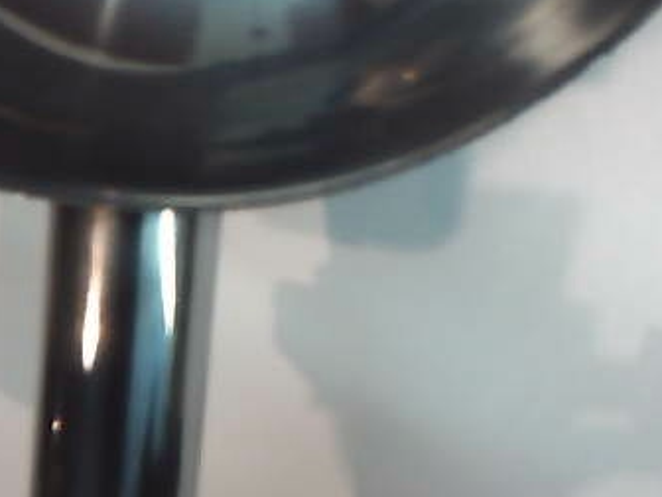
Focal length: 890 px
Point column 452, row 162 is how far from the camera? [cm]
Roughly 14.6 cm from the viewpoint.

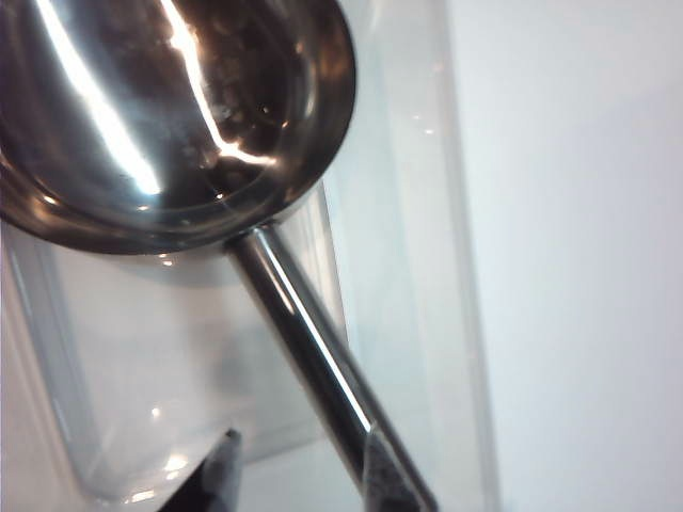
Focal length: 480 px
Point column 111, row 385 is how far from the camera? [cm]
Roughly 19.5 cm from the viewpoint.

